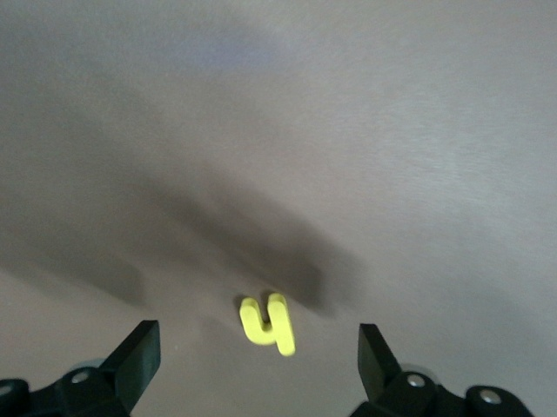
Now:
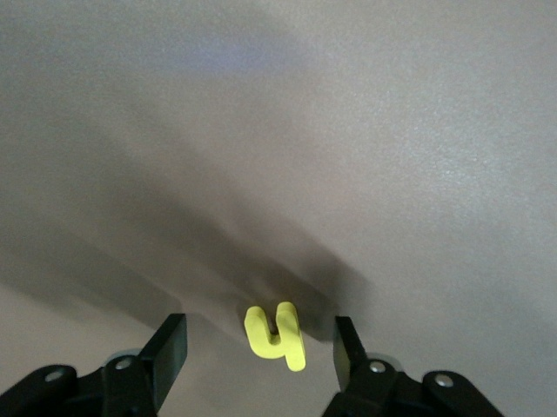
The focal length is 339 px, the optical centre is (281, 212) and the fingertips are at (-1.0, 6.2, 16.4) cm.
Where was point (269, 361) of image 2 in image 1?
[262, 347]
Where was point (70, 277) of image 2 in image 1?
[63, 264]
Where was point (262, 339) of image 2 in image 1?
[255, 327]
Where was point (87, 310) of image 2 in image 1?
[80, 295]
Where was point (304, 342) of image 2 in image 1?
[293, 329]
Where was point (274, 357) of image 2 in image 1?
[267, 343]
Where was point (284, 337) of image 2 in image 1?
[275, 325]
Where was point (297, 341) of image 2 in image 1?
[287, 328]
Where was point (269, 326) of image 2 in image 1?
[261, 314]
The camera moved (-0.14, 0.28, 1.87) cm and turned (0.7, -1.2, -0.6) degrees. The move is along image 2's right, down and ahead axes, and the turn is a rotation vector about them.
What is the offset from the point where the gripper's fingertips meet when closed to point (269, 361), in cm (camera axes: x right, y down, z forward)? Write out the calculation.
Same point in image 1: (262, 347)
Lens distortion: small
Without the rotation = (262, 347) rotated by (-0.7, 1.2, 0.6) degrees = (268, 352)
Parallax in y = 352 - 361 = -9 px, too small to triangulate
Depth by eye ~ 16.1 cm
Right of the camera = (x - centre x) * depth / focal length = (269 - 281) * 16.1 / 339 = -0.6 cm
Down from the camera = (y - centre y) * depth / focal length = (361 - 212) * 16.1 / 339 = 7.1 cm
From the fingertips = (right, down, depth) - fingertips = (-0.6, 7.1, 16.1) - (-1.0, 6.2, 16.4) = (0.4, 0.9, -0.3) cm
Would the fingertips close on that exact spot? yes
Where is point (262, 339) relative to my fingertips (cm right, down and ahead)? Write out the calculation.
Same point in image 1: (255, 327)
Lens distortion: small
Without the rotation = (255, 327) rotated by (-0.7, 1.2, 0.6) degrees = (261, 331)
Parallax in y = 331 - 339 = -8 px, too small to triangulate
Depth by eye ~ 14.6 cm
Right of the camera = (x - centre x) * depth / focal length = (262 - 281) * 14.6 / 339 = -0.8 cm
Down from the camera = (y - centre y) * depth / focal length = (339 - 212) * 14.6 / 339 = 5.5 cm
From the fingertips = (right, down, depth) - fingertips = (-0.8, 5.5, 14.6) - (-1.0, 6.2, 16.4) = (0.2, -0.7, -1.8) cm
Would the fingertips close on that exact spot? yes
